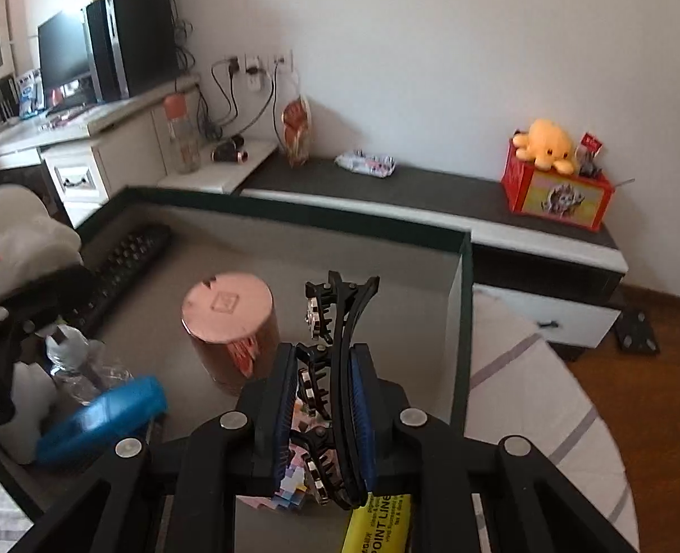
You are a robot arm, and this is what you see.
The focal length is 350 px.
Is the surface at (221, 271) in front of the surface at (383, 164), as seen from the camera? (Y/N) Answer: Y
Looking at this photo, is the surface at (606, 273) or the surface at (296, 289) farther from where the picture was taken? Answer: surface at (606, 273)
Tell me the distance from the viewpoint to the surface at (283, 153). [inches] Roughly is fine. Answer: 46
camera to the surface at (443, 221) distance pls
[inches] Roughly is fine. Answer: 34
Camera-to-surface at (81, 59) range? [inches] Roughly is fine. Answer: 35
Distance, the surface at (283, 153) to the surface at (296, 289)? [inches] Roughly is fine. Answer: 41
Distance, the surface at (606, 273) to the surface at (443, 221)? [inches] Roughly is fine. Answer: 21
